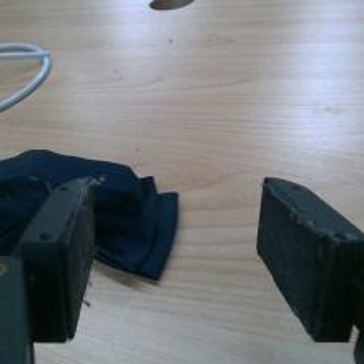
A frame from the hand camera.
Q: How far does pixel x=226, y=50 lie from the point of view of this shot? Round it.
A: 30 centimeters
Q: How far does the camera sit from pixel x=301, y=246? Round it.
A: 8 centimeters
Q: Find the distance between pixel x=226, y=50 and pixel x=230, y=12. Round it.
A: 8 centimeters
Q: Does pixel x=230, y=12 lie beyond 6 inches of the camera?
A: Yep
